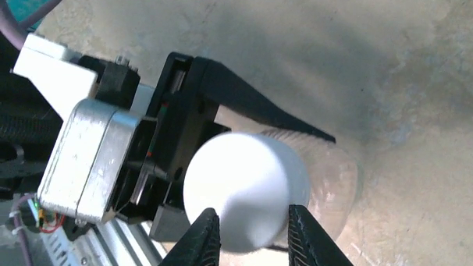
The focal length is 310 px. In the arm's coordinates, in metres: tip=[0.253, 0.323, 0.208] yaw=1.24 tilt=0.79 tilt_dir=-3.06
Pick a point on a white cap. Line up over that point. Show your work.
White cap: pixel (246, 183)
Spot straight below the gripper: (254, 223)
Gap right in the picture ≈ -0.001 m
Gap up in the picture ≈ 0.012 m
Picture right, in the arm's axes = (cos(yaw), sin(yaw)) = (cos(1.24), sin(1.24)) = (0.325, 0.946)
Picture up, in the arm's axes = (-sin(yaw), cos(yaw)) = (-0.946, 0.325)
Move = gap right × picture right + gap up × picture up = -0.001 × (0.325, 0.946) + 0.012 × (-0.946, 0.325) = (-0.012, 0.003) m
New position = tip + move = (0.253, 0.323) + (-0.012, 0.003) = (0.241, 0.326) m
Length of the move = √((-0.012)² + 0.003²) = 0.012 m
Lined up to begin with (within 0.02 m)? 0.012 < 0.02, so yes
